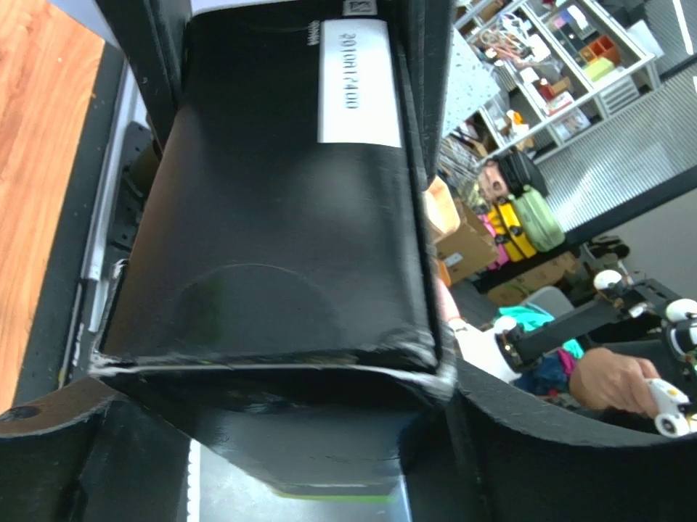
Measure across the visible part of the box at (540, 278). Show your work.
Real size ≈ 74.6 cm
Edge pixels: (494, 302), (576, 260)
Size in the image = √((576 − 494)² + (302 − 260)²) = 92 px
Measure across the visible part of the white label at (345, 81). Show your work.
Real size ≈ 1.5 cm
Edge pixels: (319, 80), (393, 83)
Size in the image = √((393 − 319)² + (83 − 80)²) = 74 px
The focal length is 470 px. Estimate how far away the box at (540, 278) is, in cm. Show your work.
Distance from the camera = focal length × real size ÷ size in the image = 470 × 74.6 ÷ 92 = 381.1 cm
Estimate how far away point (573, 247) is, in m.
3.88
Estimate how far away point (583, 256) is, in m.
3.92
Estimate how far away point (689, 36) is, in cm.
352.5
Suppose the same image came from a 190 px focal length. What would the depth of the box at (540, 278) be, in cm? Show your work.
Distance from the camera = focal length × real size ÷ size in the image = 190 × 74.6 ÷ 92 = 154.1 cm
